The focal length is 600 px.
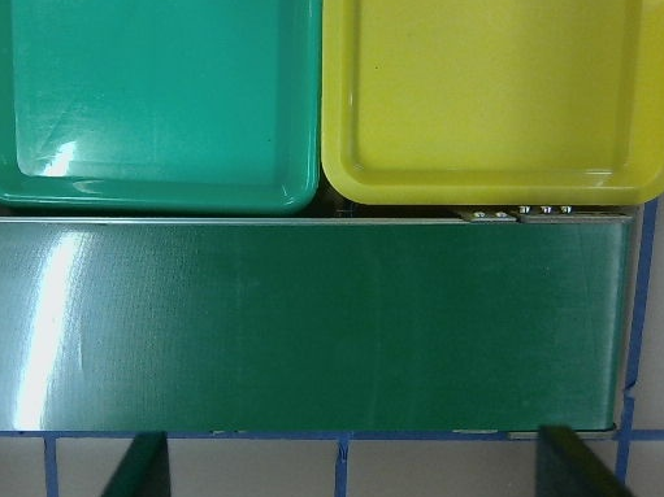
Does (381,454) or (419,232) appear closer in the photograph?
(419,232)

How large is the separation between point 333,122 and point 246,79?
0.08 metres

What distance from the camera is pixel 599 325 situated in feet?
1.41

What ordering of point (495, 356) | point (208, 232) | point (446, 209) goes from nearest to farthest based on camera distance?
1. point (208, 232)
2. point (495, 356)
3. point (446, 209)

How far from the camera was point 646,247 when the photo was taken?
1.625 ft

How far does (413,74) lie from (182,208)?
0.657 ft

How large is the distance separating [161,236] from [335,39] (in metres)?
0.18

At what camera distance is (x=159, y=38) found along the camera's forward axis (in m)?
0.44

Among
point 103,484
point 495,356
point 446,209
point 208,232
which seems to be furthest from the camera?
point 103,484

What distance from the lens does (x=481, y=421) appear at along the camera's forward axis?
0.44m

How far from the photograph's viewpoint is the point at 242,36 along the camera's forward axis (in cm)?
44.1

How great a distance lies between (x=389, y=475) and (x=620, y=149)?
324 mm

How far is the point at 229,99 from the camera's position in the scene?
449 millimetres

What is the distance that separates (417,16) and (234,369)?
28.9 centimetres

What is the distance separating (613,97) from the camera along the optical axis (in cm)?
46.7

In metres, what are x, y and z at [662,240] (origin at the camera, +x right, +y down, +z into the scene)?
(0.263, -0.007, 0.495)

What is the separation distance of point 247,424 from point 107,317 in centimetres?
12.4

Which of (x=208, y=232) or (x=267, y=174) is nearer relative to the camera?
(x=208, y=232)

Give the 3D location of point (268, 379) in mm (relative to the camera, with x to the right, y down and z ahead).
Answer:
(-45, 92, 425)

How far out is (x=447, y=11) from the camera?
0.45 metres

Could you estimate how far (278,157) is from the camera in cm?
46.0

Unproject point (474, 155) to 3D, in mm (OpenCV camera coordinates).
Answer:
(110, -72, 469)
